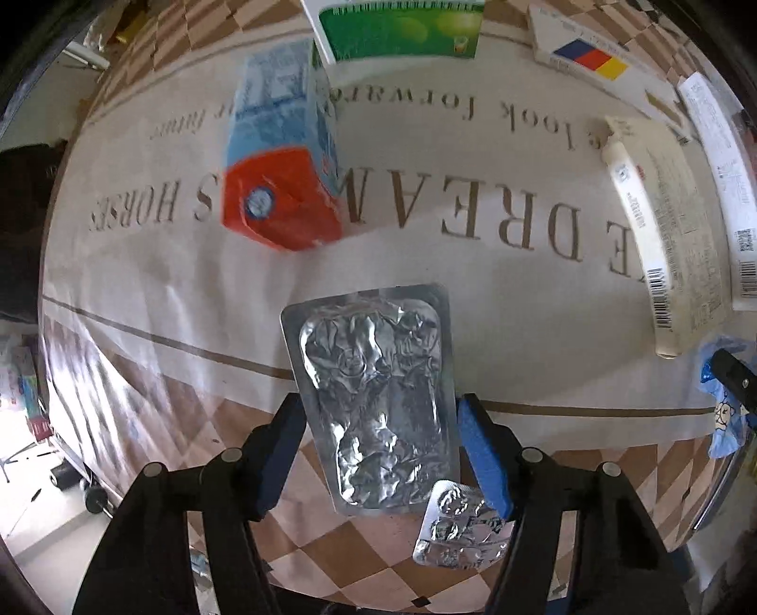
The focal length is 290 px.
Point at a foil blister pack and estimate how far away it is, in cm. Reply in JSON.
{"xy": [372, 355], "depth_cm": 10.4}
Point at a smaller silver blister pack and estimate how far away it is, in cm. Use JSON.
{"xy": [463, 534], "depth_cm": 10.2}
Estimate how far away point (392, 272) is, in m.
0.11
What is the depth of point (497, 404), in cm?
10.7
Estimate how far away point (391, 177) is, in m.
0.11
